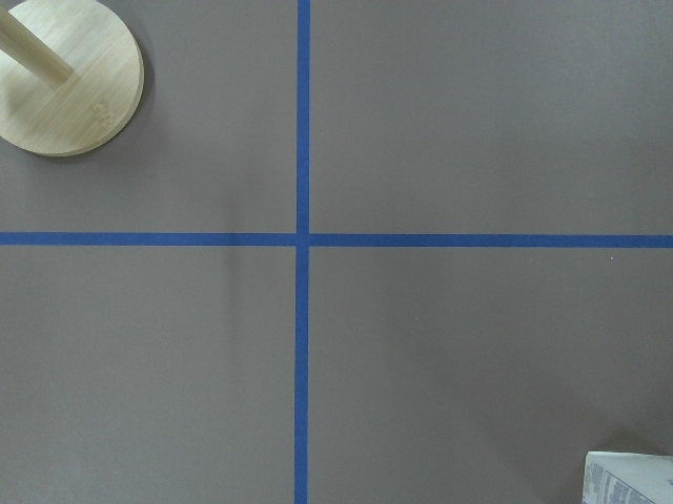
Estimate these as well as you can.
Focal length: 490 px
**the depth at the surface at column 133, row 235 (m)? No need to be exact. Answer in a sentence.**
From the lens, the surface at column 133, row 235 is about 0.38m away.

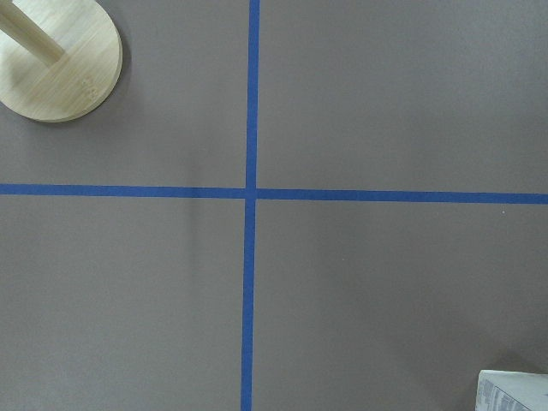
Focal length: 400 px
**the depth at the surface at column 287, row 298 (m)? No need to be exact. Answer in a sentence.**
From the lens, the surface at column 287, row 298 is about 0.38m away.

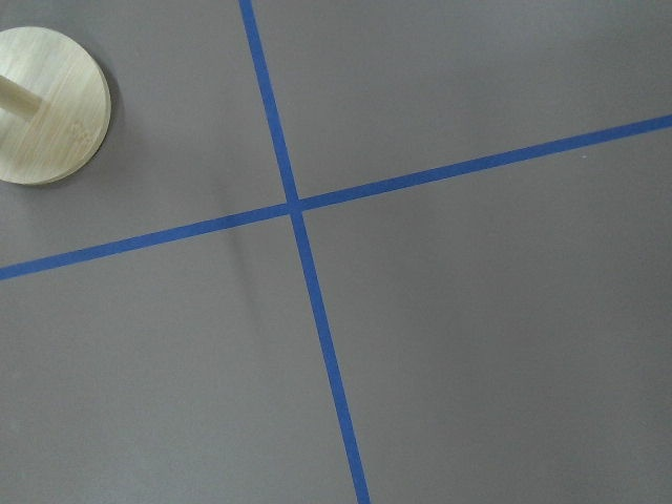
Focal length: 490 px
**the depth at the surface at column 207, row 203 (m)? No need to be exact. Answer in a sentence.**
From the lens, the surface at column 207, row 203 is about 0.39m away.

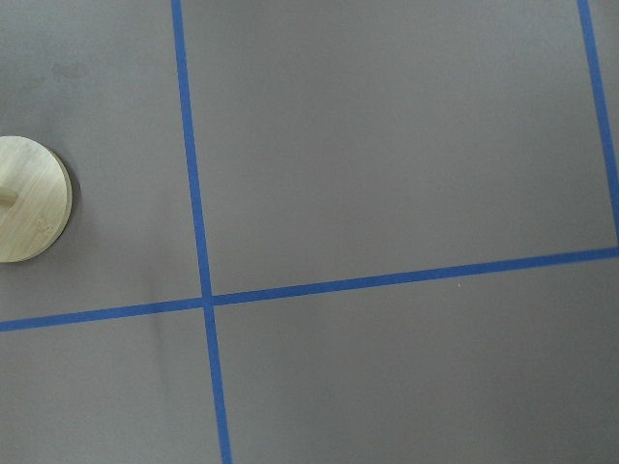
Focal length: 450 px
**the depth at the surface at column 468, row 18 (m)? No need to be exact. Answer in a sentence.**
From the lens, the surface at column 468, row 18 is about 0.44m away.

